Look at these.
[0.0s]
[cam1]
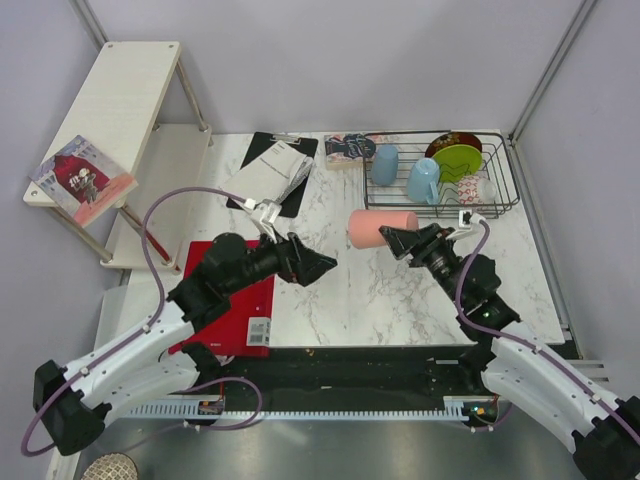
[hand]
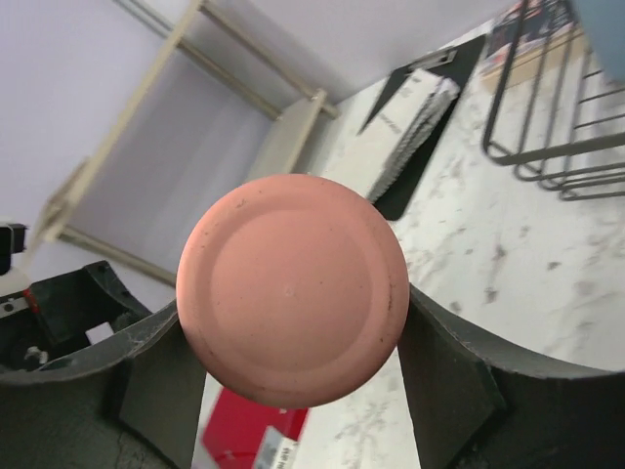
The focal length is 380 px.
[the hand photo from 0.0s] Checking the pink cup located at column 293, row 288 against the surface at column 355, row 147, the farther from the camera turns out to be the surface at column 355, row 147.
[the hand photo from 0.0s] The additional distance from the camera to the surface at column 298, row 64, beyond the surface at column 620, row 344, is 53.9 cm.
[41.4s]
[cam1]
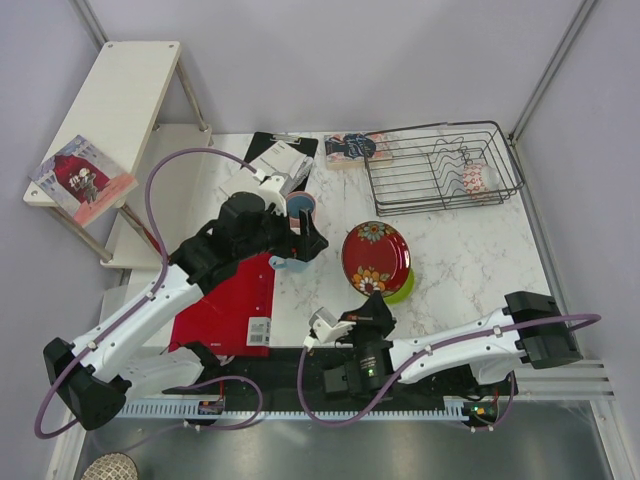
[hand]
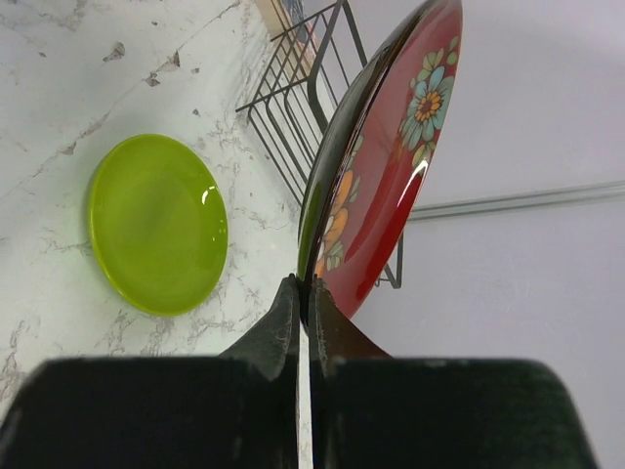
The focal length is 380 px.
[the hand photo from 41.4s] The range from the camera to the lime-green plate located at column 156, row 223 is 31.9 cm.
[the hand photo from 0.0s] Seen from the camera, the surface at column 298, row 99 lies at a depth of 88.1 cm.
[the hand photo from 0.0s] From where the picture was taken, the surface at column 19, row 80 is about 68.5 cm away.
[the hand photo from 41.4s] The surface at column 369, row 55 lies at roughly 69.8 cm from the camera.
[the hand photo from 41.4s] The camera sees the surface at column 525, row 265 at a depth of 72.2 cm.
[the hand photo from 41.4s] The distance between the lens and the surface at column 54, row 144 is 25.3 cm.
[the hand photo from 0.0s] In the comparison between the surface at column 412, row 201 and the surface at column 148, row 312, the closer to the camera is the surface at column 148, row 312.
